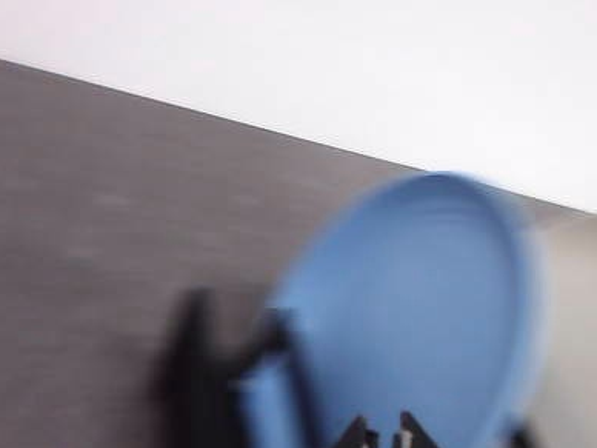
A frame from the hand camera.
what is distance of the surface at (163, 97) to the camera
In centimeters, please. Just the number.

73.2

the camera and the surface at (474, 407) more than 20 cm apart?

yes

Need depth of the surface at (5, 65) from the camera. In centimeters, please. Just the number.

69.2

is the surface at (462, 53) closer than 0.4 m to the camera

no

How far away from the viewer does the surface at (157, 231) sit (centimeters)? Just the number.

55.6

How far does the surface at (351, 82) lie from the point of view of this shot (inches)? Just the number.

29.3

